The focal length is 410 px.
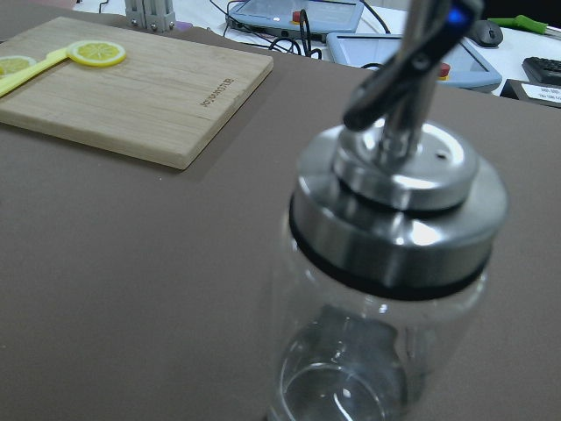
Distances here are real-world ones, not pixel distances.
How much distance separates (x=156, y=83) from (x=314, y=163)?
397 millimetres

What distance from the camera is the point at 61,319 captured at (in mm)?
246

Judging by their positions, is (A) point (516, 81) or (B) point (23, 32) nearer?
(B) point (23, 32)

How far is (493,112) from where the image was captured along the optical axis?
475 millimetres

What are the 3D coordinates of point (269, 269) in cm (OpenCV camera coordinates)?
(-0.8, 4.2, 28.4)

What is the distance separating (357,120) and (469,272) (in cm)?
4.2

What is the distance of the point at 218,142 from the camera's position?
1.303 ft

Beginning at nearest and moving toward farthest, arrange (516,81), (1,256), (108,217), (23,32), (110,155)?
(1,256) < (108,217) < (110,155) < (23,32) < (516,81)

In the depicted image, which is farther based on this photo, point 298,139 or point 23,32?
point 23,32

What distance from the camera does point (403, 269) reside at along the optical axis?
0.280 ft

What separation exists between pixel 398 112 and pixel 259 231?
0.231 meters

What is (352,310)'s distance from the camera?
0.320 ft

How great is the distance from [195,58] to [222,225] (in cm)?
28.0

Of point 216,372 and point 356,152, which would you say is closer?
point 356,152

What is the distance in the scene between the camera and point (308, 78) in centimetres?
51.5

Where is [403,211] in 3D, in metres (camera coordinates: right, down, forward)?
(0.026, 0.001, 0.086)

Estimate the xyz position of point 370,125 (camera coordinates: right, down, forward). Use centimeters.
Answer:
(2.0, -1.9, 9.0)

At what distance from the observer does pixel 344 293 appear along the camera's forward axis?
0.312ft

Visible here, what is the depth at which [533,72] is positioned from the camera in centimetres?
80.3

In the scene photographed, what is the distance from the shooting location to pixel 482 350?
0.247 meters

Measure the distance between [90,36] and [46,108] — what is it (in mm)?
191

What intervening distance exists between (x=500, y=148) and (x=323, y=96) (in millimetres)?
201

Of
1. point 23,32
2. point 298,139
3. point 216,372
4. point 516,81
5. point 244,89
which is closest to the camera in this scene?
point 216,372
